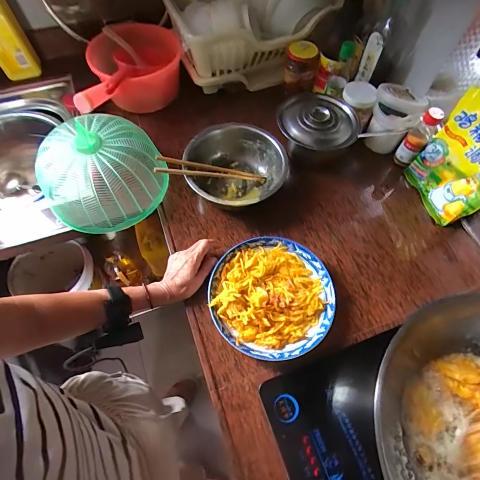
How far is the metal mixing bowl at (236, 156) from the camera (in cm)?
63.0
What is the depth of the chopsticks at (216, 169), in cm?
61.6
